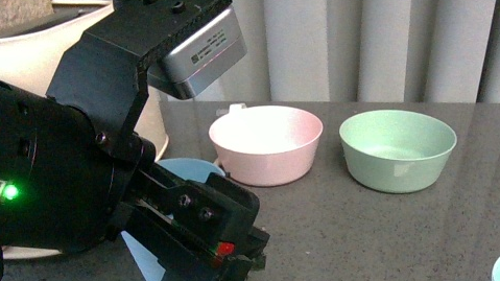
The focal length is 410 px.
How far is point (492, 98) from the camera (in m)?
0.611
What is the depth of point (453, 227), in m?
0.369
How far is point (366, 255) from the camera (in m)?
0.337
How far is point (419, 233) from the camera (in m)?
0.362
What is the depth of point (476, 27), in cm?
56.3
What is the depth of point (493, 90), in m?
0.606
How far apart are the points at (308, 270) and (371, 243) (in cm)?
6.3
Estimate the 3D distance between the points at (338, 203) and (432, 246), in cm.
10.0
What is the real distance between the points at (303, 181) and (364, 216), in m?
0.083
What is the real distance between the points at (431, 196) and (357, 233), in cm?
9.9
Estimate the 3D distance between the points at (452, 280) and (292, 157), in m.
0.196
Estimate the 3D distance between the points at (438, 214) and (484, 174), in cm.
10.5
